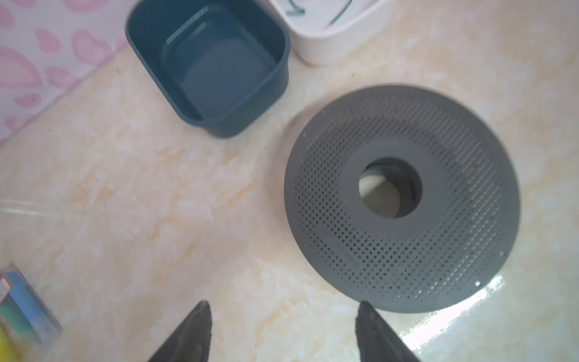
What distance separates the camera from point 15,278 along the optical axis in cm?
31.5

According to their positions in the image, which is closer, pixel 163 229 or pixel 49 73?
pixel 163 229

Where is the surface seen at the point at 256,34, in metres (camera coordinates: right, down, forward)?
(-0.050, -0.204, 0.339)

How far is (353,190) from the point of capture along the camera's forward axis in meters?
0.21

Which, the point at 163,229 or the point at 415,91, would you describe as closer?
the point at 415,91

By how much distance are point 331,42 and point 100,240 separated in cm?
40.6

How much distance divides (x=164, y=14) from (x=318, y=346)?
48.5 cm

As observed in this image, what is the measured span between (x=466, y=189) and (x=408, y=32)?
0.23m

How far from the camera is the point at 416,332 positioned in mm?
236

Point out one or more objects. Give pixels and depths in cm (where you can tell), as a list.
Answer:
- bare table [177, 193]: 31.7 cm
- marker pack [2, 332]
- white bin [344, 43]: 29.0 cm

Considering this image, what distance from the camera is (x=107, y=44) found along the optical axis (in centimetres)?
41.5

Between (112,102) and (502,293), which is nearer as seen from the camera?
(502,293)

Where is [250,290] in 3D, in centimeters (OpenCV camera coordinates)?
(-4.9, 12.5, 27.0)

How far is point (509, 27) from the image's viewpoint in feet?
0.99

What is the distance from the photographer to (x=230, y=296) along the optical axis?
272 mm

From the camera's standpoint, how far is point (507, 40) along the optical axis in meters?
0.30

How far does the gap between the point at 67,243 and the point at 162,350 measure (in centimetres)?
39.5

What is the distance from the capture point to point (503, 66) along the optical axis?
29.0 centimetres
